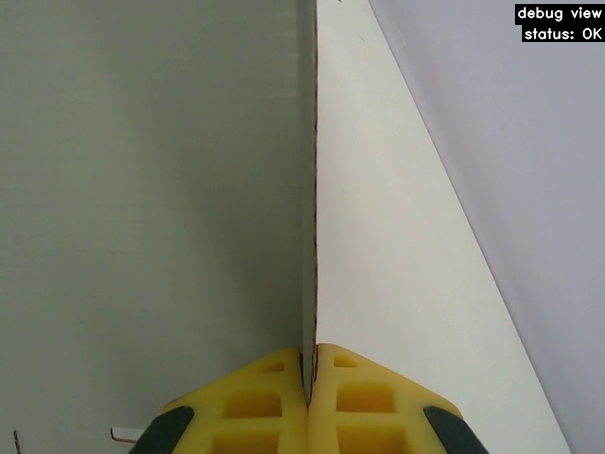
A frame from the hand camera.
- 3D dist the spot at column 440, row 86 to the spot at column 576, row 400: 0.41 m
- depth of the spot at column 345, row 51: 0.36 m
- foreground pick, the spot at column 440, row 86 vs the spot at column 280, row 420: the spot at column 280, row 420
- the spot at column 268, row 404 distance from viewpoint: 0.07 m
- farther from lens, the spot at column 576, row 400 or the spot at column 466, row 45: the spot at column 576, row 400
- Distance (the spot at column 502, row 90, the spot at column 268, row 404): 0.40 m
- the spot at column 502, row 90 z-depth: 0.37 m
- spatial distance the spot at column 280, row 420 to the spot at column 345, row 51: 0.37 m
